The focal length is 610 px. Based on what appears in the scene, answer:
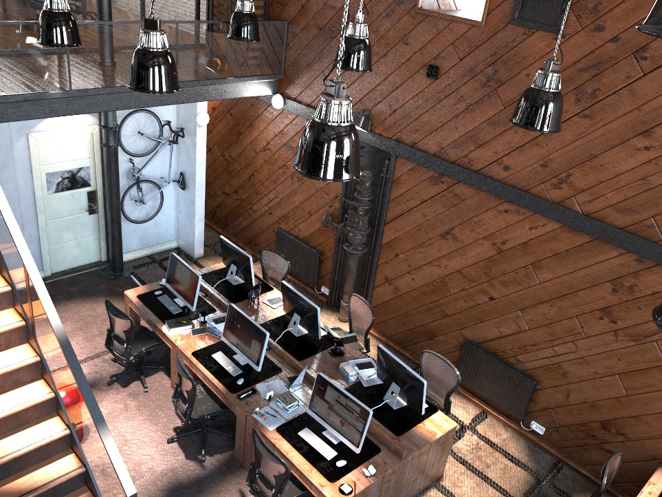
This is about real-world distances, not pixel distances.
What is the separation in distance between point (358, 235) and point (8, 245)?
453 centimetres

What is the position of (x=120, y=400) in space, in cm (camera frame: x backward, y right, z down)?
(-715, -247, 179)

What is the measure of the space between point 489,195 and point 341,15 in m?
3.07

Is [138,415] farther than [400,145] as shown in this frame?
No

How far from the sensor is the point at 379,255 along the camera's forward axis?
27.8 feet

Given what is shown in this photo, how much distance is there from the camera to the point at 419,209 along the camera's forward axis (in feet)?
25.5

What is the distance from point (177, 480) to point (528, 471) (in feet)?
12.8

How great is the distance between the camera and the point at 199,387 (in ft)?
22.3

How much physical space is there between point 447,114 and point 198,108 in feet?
12.9

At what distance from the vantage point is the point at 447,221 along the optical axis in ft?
24.7

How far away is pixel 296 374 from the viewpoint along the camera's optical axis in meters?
6.81

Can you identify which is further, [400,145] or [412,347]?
[412,347]

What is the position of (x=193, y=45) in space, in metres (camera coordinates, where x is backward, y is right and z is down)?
(-7.77, -1.75, -2.58)

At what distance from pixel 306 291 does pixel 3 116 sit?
4.95m

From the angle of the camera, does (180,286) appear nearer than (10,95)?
No

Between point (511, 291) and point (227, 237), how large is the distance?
18.5ft

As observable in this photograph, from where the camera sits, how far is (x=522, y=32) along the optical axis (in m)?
6.25

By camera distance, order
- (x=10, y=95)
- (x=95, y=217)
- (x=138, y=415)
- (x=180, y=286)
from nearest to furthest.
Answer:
1. (x=10, y=95)
2. (x=138, y=415)
3. (x=180, y=286)
4. (x=95, y=217)

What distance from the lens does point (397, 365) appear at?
6.34 meters

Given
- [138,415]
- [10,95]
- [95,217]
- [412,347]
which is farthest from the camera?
[95,217]

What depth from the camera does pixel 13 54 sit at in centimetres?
635

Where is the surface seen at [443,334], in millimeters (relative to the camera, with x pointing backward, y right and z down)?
(-8037, 1477, 1138)

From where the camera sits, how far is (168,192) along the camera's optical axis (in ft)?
33.0
